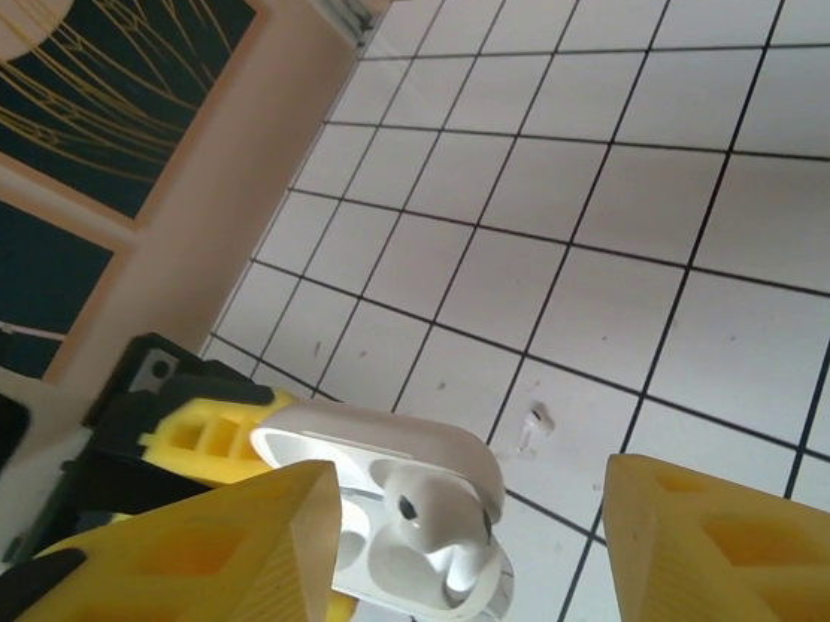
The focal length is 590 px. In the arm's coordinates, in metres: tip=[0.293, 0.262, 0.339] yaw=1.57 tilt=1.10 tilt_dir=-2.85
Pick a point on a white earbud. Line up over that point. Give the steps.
White earbud: pixel (436, 513)
Going straight down, the gripper lands at: (758, 587)
Error right in the picture ≈ -0.017 m
Error up in the picture ≈ 0.000 m
Picture right, in the arm's axes = (cos(yaw), sin(yaw)) = (cos(1.57), sin(1.57)) = (0.001, 1.000)
Picture up, in the arm's axes = (-sin(yaw), cos(yaw)) = (-1.000, 0.001)
Move = error right × picture right + error up × picture up = -0.017 × (0.001, 1.000) + 0.000 × (-1.000, 0.001) = (0.000, -0.017) m
New position = tip + move = (0.293, 0.262) + (0.000, -0.017) = (0.293, 0.245) m
Distance to move = √(0.000² + (-0.017)²) = 0.017 m
Lined up to begin with (within 0.02 m)? 0.017 < 0.02, so yes
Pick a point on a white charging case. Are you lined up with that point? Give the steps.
White charging case: pixel (379, 570)
Going straight down, the gripper lands at: (758, 587)
Error right in the picture ≈ -0.036 m
Error up in the picture ≈ -0.009 m (measured parallel to the ground, though from here the point appears above the landing spot)
Picture right, in the arm's axes = (cos(yaw), sin(yaw)) = (cos(1.57), sin(1.57)) = (0.001, 1.000)
Picture up, in the arm's axes = (-sin(yaw), cos(yaw)) = (-1.000, 0.001)
Move = error right × picture right + error up × picture up = -0.036 × (0.001, 1.000) + (-0.009) × (-1.000, 0.001) = (0.009, -0.036) m
New position = tip + move = (0.293, 0.262) + (0.009, -0.036) = (0.302, 0.226) m
Distance to move = √(0.009² + (-0.036)²) = 0.037 m
Lined up (within 0.02 m)? 0.037 ≥ 0.02, so no
